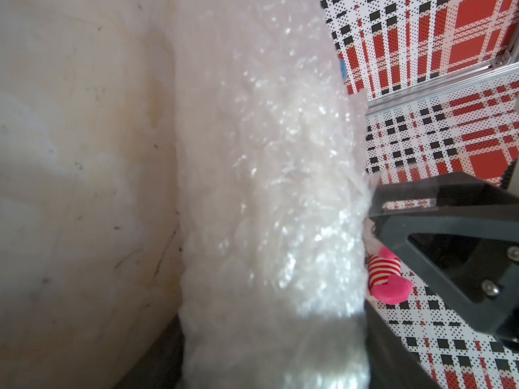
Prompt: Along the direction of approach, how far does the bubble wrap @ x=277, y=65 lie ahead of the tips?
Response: 1.1 cm

